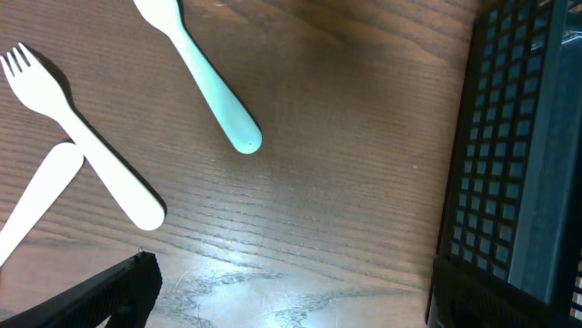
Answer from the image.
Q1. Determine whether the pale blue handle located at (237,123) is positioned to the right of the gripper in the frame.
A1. No

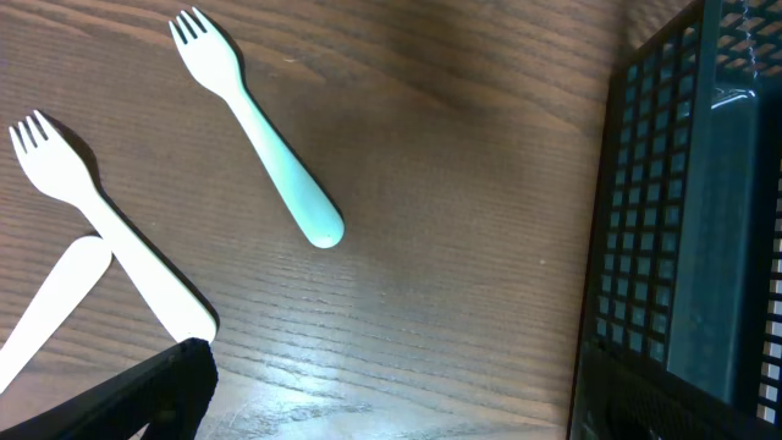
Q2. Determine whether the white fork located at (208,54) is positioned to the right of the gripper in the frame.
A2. No

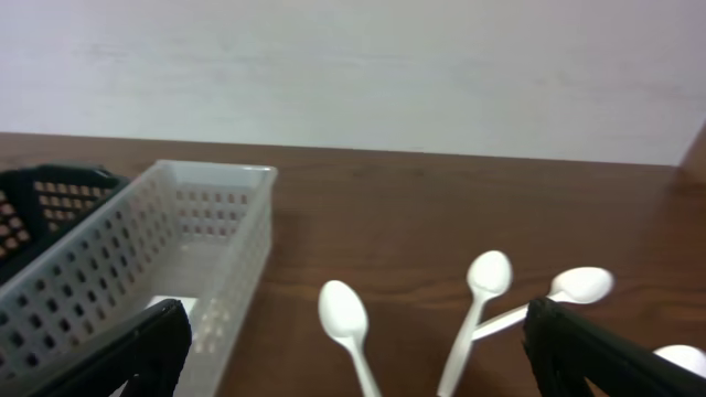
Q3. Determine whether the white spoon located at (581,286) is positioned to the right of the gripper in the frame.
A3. Yes

